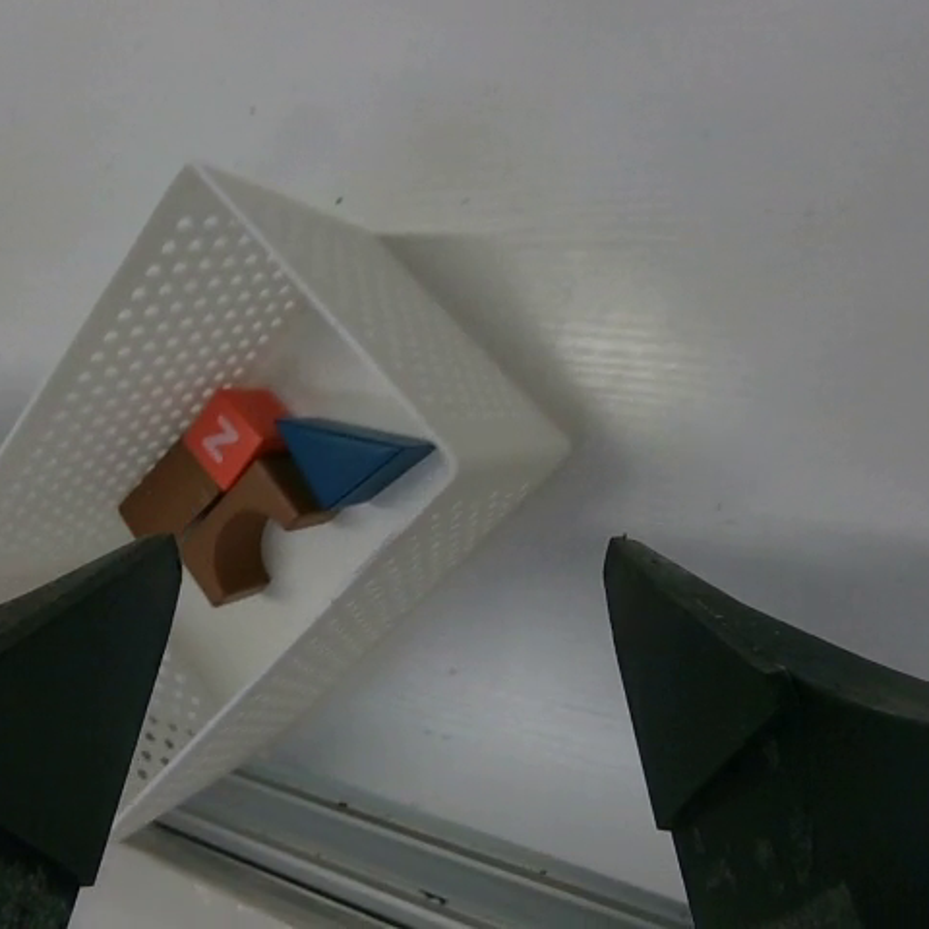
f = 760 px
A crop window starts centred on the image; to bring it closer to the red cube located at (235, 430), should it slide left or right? Left.
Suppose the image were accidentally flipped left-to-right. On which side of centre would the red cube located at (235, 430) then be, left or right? Right.
